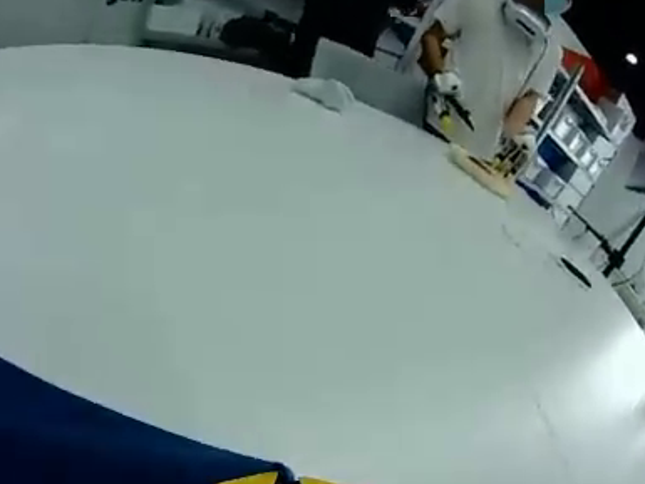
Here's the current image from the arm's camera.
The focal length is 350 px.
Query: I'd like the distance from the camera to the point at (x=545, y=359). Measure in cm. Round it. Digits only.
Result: 28
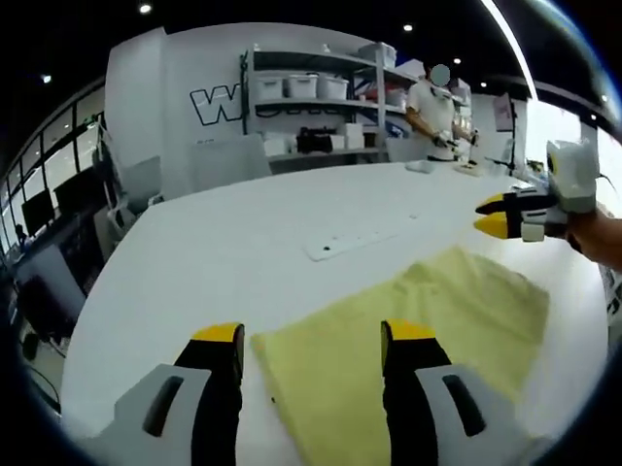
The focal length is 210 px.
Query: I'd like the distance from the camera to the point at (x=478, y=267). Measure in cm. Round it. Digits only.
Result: 24
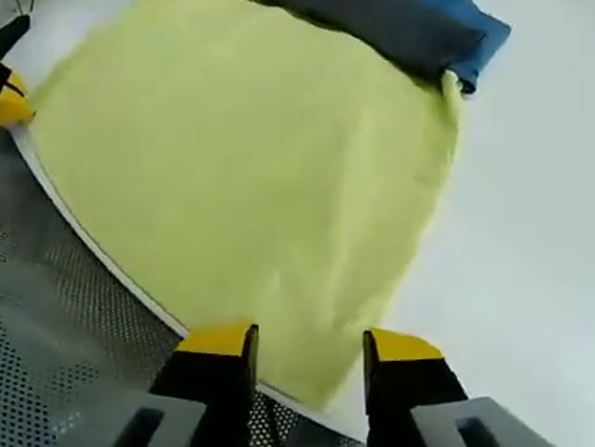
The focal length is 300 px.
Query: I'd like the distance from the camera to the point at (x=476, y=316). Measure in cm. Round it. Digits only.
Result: 15
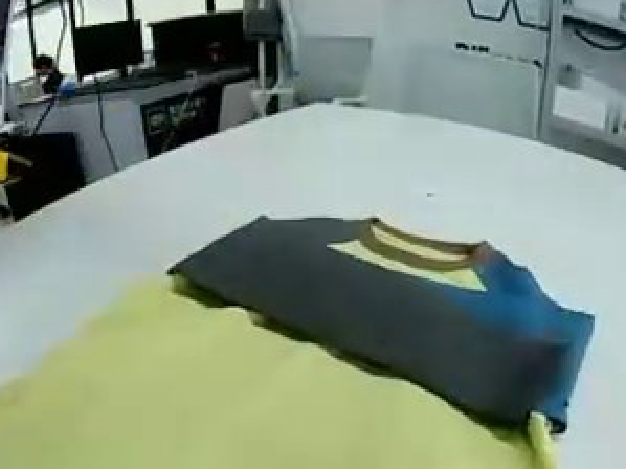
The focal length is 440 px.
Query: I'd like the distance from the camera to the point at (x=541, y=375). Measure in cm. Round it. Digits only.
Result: 25
